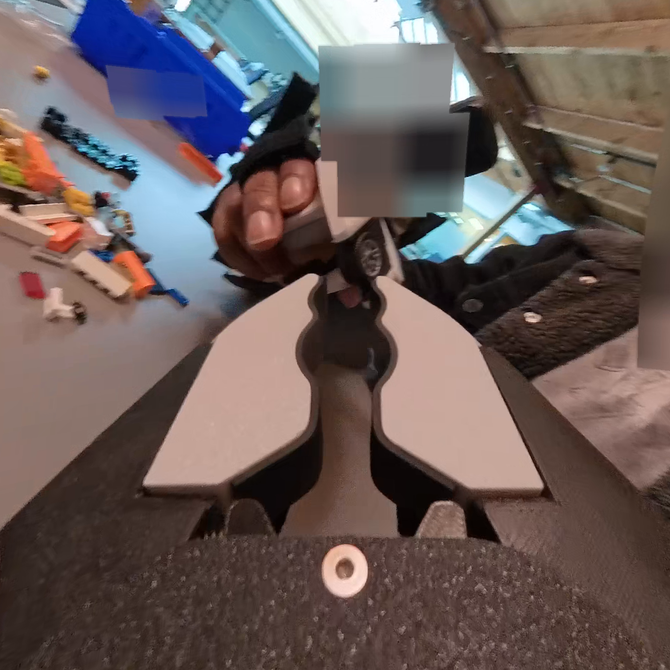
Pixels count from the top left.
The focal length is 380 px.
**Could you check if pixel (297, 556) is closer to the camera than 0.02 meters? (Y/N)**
N.

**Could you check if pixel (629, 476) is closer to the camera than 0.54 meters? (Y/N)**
Y.

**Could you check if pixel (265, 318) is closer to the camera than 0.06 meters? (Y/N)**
N.

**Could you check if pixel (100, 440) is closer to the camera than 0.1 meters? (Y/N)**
Y.

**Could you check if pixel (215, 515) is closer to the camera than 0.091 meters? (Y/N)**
Y.

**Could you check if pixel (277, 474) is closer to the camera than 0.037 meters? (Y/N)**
N.

